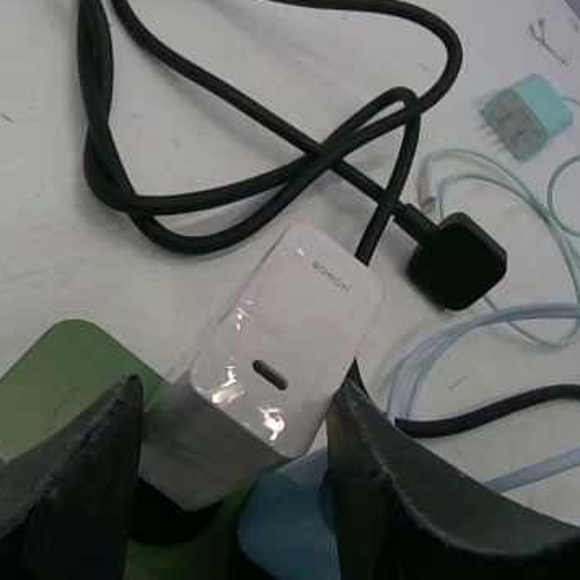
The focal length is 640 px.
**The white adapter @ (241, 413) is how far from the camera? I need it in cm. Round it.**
12 centimeters.

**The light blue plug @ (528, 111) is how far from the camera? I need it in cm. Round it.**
38 centimeters.

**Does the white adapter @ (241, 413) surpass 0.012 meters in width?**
Yep.

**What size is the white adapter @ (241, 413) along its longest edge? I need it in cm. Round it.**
7 centimeters.

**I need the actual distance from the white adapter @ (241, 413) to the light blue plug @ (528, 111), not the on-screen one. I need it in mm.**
327 millimeters.

